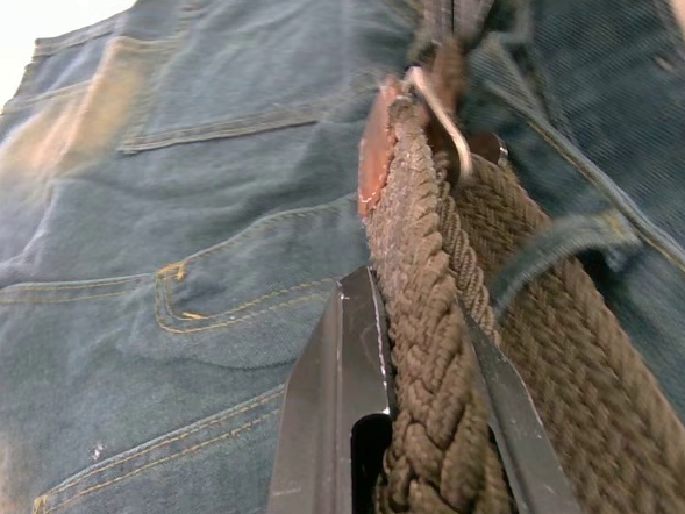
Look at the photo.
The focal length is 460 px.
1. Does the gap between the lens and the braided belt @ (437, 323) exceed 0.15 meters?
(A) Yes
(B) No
B
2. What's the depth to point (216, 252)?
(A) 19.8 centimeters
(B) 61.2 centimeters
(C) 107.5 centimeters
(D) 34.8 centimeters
A
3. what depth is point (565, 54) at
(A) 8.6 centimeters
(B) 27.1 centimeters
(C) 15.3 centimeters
C
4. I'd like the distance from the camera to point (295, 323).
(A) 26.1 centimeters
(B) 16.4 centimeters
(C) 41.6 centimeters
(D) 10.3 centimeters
B
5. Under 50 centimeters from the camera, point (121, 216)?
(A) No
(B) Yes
B
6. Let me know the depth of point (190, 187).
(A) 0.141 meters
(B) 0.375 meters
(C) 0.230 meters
C
